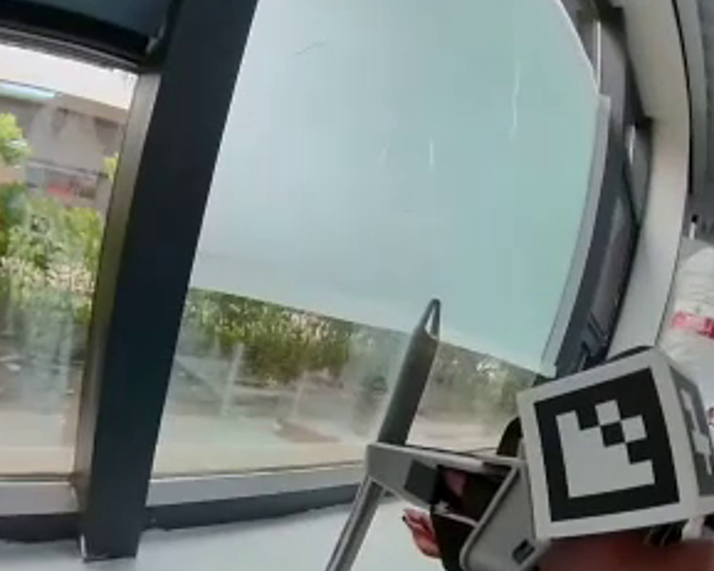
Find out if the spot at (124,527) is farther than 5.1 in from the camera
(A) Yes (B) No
(A)

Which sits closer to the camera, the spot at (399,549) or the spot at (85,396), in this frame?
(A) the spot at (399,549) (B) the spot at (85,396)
(B)

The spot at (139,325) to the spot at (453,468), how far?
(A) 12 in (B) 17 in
(A)

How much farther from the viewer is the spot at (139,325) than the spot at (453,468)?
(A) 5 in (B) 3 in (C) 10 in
(A)

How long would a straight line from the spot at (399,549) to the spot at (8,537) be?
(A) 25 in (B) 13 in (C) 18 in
(A)

